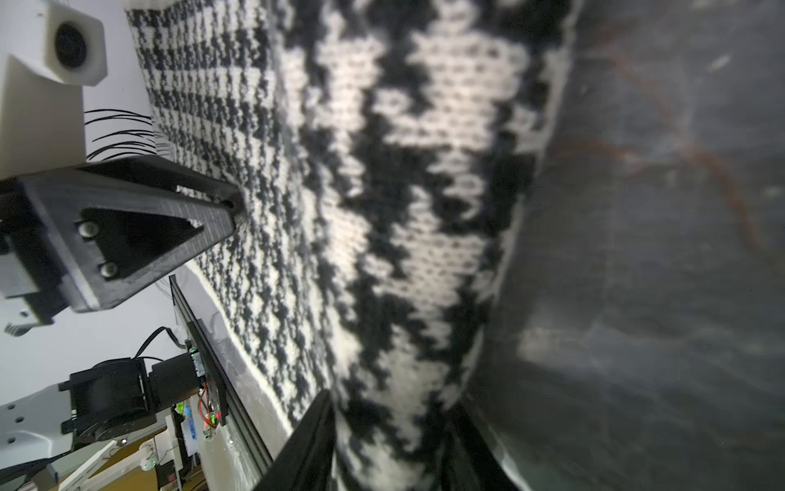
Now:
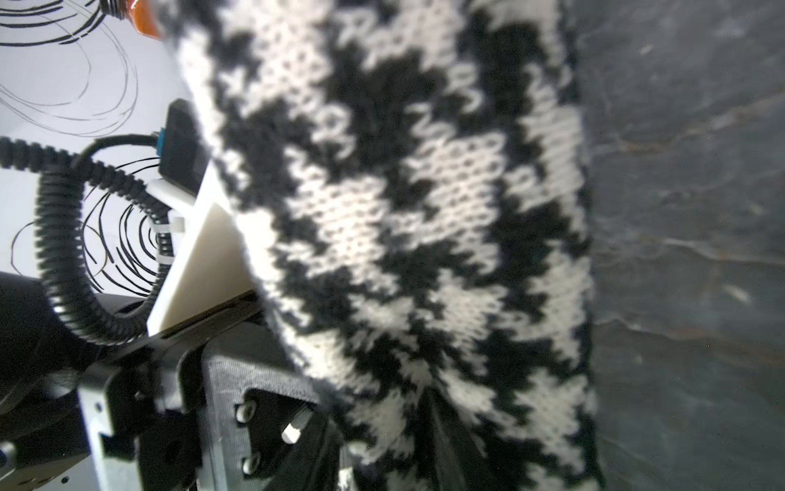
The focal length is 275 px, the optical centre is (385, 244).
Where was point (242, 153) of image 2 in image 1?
moved
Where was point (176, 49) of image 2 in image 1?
moved
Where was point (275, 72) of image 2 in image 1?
moved
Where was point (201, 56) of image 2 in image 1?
moved
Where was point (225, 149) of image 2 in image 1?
moved
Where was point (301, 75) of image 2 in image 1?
moved
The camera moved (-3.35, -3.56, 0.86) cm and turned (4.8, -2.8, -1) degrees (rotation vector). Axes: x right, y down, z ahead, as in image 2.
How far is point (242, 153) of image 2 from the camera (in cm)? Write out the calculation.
In image 1: it moved, so can't triangulate
Estimated depth ≈ 4.7 cm
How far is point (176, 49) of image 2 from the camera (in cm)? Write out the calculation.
In image 1: it moved, so can't triangulate
Estimated depth ≈ 4.2 cm
